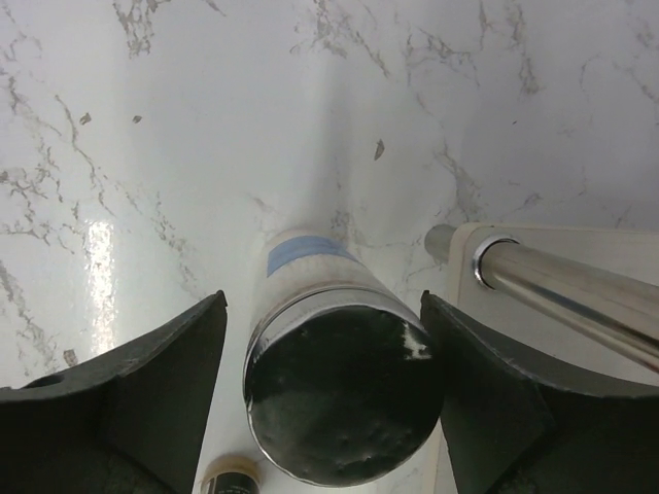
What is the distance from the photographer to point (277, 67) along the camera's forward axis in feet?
0.76

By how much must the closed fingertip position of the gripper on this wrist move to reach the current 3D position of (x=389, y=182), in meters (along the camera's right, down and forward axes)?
(0.041, -0.062, 0.106)

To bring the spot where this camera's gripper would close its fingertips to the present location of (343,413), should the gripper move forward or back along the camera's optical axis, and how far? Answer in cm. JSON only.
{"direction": "back", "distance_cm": 3.7}

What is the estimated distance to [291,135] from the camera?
0.24 metres

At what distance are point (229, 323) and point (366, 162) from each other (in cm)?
13.3

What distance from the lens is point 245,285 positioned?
9.93 inches

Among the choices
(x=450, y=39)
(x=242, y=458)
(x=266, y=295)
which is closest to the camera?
(x=266, y=295)

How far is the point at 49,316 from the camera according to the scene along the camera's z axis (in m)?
0.24

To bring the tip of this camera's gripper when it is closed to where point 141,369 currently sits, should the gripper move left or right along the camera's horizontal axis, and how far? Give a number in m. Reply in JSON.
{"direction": "left", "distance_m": 0.036}

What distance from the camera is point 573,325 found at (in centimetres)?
14.7

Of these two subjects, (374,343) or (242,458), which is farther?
(242,458)

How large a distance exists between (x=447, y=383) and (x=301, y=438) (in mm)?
44

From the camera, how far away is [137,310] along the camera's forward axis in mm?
245

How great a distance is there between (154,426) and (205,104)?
190 mm

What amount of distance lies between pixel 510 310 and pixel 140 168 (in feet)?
0.72

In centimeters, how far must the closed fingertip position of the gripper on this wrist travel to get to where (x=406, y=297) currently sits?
13.3

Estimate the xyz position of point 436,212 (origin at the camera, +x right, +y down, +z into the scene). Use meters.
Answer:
(0.071, -0.023, 0.263)

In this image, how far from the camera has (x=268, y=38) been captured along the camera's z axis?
0.23m

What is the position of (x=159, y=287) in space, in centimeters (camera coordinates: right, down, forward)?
(-10.3, 2.4, 24.5)

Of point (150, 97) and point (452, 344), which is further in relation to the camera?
point (150, 97)

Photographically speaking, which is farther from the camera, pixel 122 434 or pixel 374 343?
pixel 374 343

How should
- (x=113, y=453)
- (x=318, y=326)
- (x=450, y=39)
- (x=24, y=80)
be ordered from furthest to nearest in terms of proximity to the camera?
1. (x=450, y=39)
2. (x=24, y=80)
3. (x=318, y=326)
4. (x=113, y=453)

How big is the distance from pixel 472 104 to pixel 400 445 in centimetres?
21.4

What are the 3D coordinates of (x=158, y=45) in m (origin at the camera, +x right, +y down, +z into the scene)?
(-0.094, -0.112, 0.221)

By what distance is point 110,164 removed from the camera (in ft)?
0.75

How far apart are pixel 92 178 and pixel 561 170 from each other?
0.30m

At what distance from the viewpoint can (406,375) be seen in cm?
11.3
